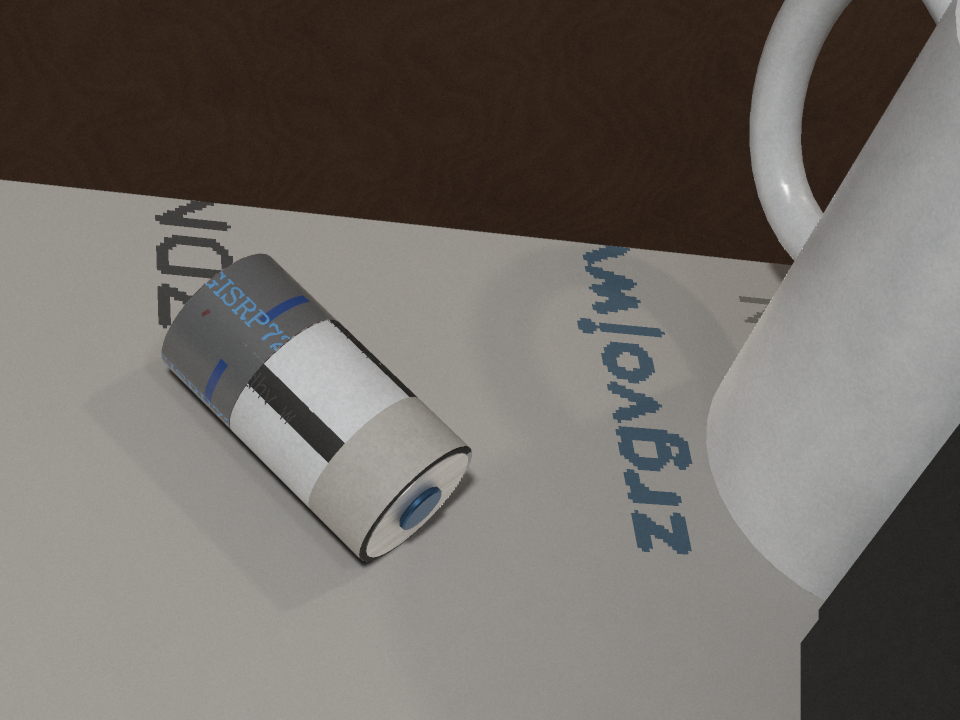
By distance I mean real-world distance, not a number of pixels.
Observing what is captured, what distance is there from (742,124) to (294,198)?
15.7cm

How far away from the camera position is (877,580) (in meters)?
0.354

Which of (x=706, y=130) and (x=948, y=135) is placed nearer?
(x=948, y=135)

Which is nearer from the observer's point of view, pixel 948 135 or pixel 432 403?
pixel 948 135

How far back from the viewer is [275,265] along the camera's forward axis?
371mm

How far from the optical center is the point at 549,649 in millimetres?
367

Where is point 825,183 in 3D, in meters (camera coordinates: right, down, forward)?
(0.124, -0.063, 0.779)

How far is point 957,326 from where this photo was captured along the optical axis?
339 millimetres

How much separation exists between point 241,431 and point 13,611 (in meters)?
0.048

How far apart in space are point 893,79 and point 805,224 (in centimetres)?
34.9

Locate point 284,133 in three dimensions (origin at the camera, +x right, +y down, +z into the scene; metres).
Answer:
(-0.065, -0.076, 0.727)

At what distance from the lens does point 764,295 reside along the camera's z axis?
17.13 inches

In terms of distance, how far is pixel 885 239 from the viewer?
345mm

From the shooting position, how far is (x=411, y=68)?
2.329ft

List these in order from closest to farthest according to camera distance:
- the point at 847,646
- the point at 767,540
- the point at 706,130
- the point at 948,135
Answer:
the point at 948,135 → the point at 847,646 → the point at 767,540 → the point at 706,130

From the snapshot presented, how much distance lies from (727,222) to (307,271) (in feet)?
1.332

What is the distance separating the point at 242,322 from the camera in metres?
0.360

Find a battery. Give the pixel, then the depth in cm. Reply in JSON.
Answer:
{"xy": [315, 405], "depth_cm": 35.5}
